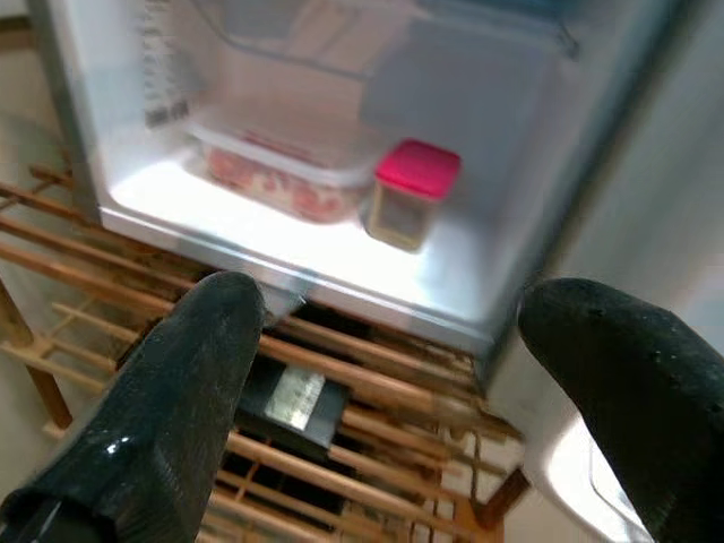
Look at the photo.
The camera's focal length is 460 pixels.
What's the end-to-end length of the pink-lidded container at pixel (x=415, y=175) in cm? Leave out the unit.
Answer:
10.1
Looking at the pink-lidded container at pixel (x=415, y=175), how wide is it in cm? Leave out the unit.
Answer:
5.7
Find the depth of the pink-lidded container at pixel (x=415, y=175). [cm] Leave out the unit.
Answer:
38.4
